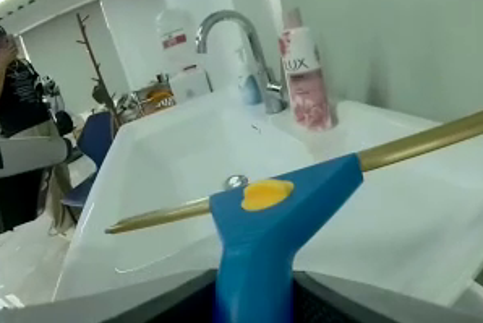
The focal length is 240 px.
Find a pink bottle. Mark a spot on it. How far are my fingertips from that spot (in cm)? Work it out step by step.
Where the fingertips would meet: at (247, 270), depth ≈ 10.7 cm
Pink bottle: at (308, 101), depth ≈ 41.1 cm
Ahead = object depth - fingertip depth = 41.1 - 10.7 = 30.4 cm
Right of the fingertips ≈ 8.6 cm
Down from the fingertips ≈ -14.6 cm
Straight-line distance = sqrt(ahead^2 + right^2 + down^2) = sqrt(30.4^2 + 8.6^2 + (-14.6)^2) = 34.8 cm
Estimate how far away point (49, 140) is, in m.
0.182
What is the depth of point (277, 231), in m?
0.102
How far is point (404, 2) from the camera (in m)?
0.357
